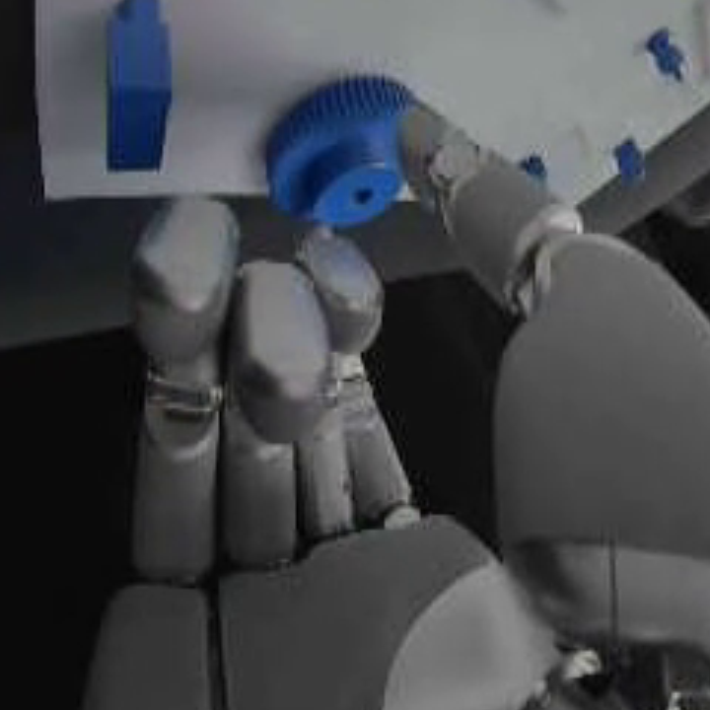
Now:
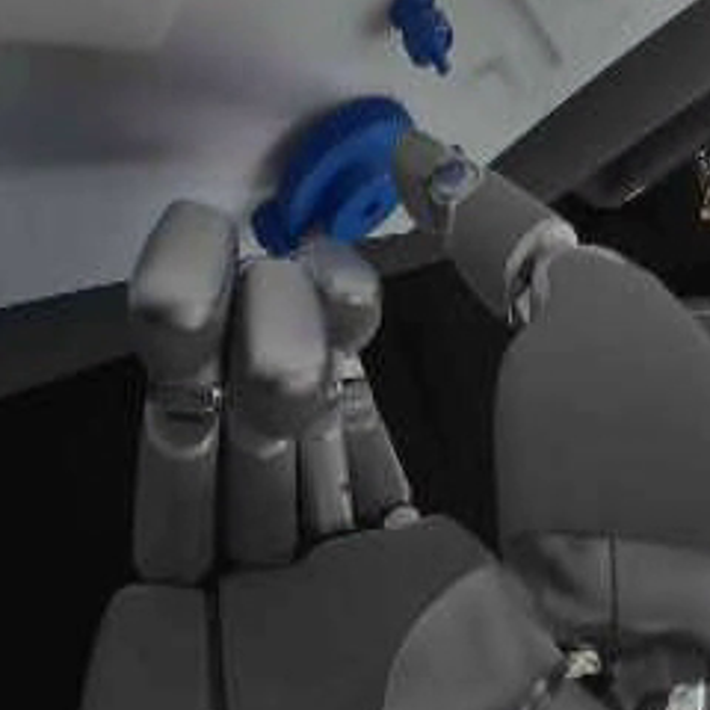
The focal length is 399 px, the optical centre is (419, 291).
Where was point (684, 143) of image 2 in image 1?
out of view
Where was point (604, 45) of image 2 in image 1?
out of view
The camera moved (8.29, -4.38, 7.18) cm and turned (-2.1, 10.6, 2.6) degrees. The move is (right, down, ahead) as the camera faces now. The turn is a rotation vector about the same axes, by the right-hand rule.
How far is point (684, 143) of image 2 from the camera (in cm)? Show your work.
Match in image 1: out of view, so can't triangulate
Estimated depth ≈ 109.1 cm
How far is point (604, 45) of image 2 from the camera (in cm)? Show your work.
Match in image 1: out of view, so can't triangulate
Estimated depth ≈ 18.2 cm
